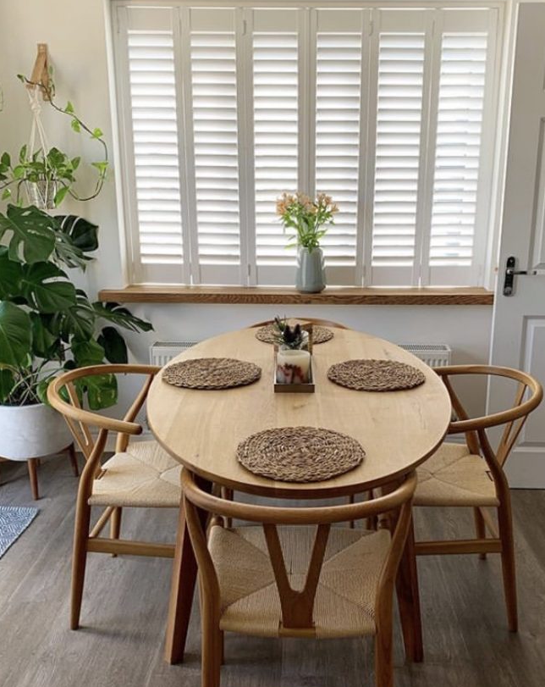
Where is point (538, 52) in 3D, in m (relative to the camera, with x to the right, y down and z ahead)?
(1.07, -1.17, 2.44)

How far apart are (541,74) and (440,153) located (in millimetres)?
582

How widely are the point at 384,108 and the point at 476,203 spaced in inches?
25.2

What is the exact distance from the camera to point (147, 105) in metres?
2.95

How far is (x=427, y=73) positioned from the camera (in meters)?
2.84

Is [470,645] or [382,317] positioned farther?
[382,317]

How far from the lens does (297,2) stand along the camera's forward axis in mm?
2790

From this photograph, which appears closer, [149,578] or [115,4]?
[149,578]

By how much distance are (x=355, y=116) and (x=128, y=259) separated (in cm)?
132

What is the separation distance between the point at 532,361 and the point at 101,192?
2143mm

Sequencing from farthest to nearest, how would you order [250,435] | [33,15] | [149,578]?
[33,15]
[149,578]
[250,435]

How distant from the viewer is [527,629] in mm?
2029

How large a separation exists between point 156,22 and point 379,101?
3.58 feet

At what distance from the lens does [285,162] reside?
2992 mm

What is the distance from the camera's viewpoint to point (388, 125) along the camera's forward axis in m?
2.90

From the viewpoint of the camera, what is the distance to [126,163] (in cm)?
305

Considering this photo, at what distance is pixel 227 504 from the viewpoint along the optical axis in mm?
1352

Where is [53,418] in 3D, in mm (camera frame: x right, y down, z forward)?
(-959, 329, 2825)

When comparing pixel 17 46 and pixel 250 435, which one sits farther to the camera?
pixel 17 46

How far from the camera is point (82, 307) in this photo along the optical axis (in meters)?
2.77

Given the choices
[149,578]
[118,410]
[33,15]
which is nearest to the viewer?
[149,578]

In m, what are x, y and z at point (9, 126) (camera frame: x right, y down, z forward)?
(-1.22, -1.01, 2.95)

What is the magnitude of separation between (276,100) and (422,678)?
2398 mm
